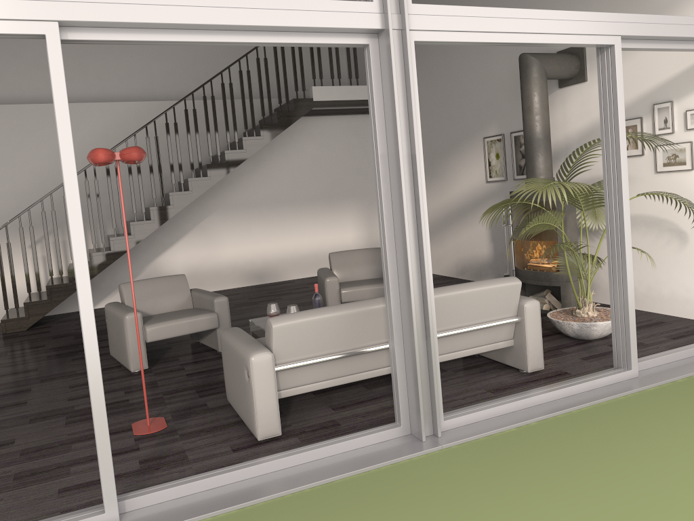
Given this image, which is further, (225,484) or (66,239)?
(66,239)

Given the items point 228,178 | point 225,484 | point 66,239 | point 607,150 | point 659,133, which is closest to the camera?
point 225,484

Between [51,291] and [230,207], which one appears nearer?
[51,291]

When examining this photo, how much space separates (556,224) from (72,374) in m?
4.35

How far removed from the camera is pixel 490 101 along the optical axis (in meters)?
7.57

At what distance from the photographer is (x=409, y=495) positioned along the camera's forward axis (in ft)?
9.00

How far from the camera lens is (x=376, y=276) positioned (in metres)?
6.84

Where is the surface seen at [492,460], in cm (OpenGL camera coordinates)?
(73, -112, -300)

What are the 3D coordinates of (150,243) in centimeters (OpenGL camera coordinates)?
(-300, -10, -914)

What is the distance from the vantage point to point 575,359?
14.8ft

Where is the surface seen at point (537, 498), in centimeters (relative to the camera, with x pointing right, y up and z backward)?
(83, -114, -262)

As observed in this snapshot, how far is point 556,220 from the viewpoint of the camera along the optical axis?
15.8ft

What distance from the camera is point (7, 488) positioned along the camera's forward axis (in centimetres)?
319

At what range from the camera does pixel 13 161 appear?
8.38 m

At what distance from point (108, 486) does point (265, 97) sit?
8895 mm

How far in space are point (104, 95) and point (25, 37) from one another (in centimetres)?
779

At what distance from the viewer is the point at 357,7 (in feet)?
10.0

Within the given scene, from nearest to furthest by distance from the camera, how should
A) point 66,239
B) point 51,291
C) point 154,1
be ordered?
point 154,1 < point 51,291 < point 66,239

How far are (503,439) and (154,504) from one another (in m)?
1.81

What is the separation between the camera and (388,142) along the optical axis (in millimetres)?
3223

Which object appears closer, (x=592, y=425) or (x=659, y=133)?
(x=592, y=425)

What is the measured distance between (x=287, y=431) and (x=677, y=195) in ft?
11.7

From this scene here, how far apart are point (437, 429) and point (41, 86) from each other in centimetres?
873
